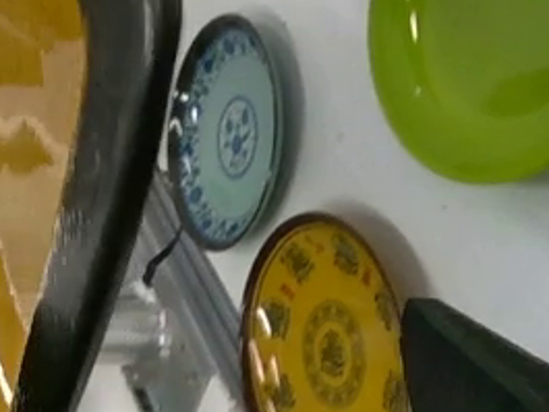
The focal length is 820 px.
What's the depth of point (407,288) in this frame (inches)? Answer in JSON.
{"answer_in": 14.9}
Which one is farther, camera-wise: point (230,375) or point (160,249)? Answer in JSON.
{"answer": "point (160,249)"}
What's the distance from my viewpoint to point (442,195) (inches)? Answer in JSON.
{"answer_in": 14.3}
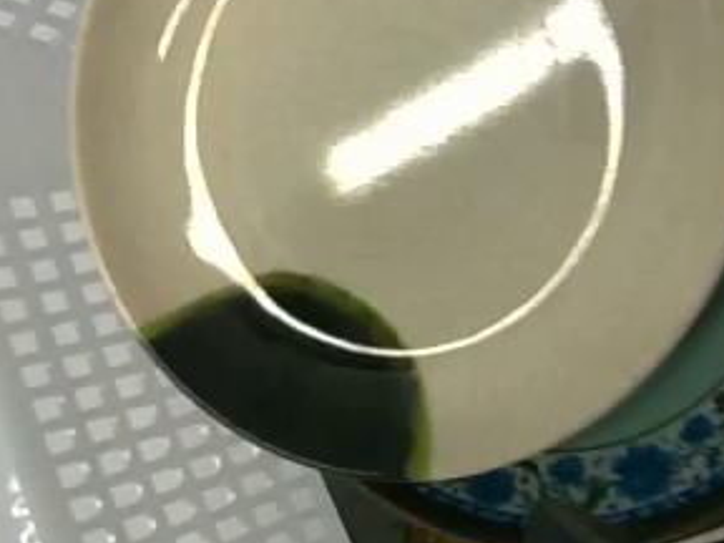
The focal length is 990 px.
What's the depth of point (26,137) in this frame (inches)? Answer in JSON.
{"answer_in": 11.8}
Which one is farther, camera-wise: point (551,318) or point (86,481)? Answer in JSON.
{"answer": "point (86,481)"}
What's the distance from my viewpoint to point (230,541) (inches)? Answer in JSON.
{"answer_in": 11.5}
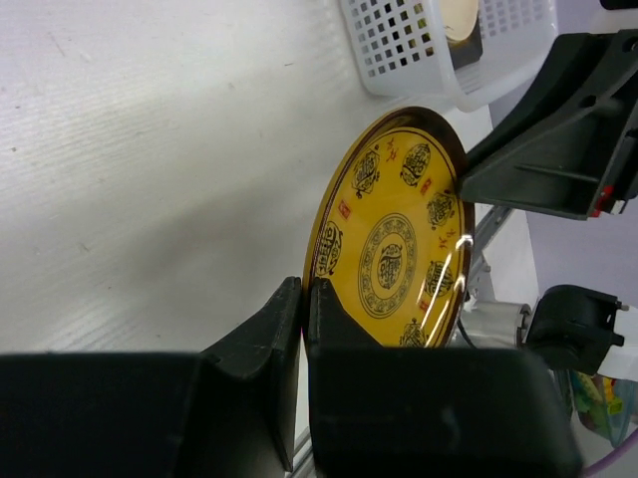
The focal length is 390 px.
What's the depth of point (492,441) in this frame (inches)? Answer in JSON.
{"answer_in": 1.2}
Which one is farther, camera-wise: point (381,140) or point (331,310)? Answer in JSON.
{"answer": "point (381,140)"}
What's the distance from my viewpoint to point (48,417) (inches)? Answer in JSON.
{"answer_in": 1.2}
